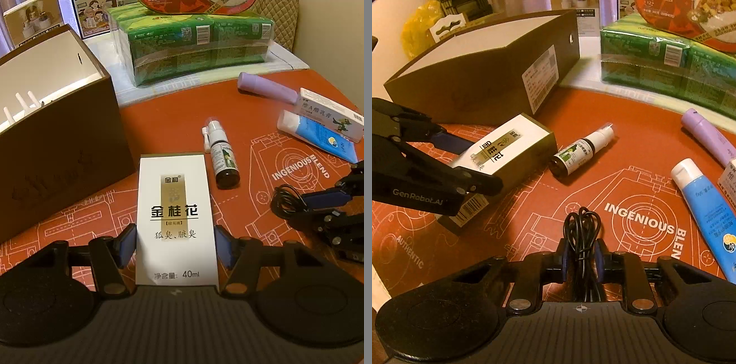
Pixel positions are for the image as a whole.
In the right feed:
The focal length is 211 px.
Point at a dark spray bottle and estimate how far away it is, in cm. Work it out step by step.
Pixel: (578, 152)
Endpoints: (576, 140), (589, 159)
Apparent span = √((589 - 576)² + (159 - 140)²) = 23 px
Actual span ≈ 2.4 cm
Distance from the camera = focal length · actual span / apparent span = 211 · 2.4 / 23 = 22.0 cm
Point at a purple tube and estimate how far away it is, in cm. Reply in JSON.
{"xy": [710, 137], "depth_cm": 21.1}
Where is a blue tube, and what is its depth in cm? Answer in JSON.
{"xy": [715, 224], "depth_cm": 16.1}
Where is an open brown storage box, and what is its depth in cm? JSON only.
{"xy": [483, 81], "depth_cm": 20.8}
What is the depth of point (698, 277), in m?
0.071
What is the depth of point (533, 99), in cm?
25.3
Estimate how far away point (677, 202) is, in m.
0.190
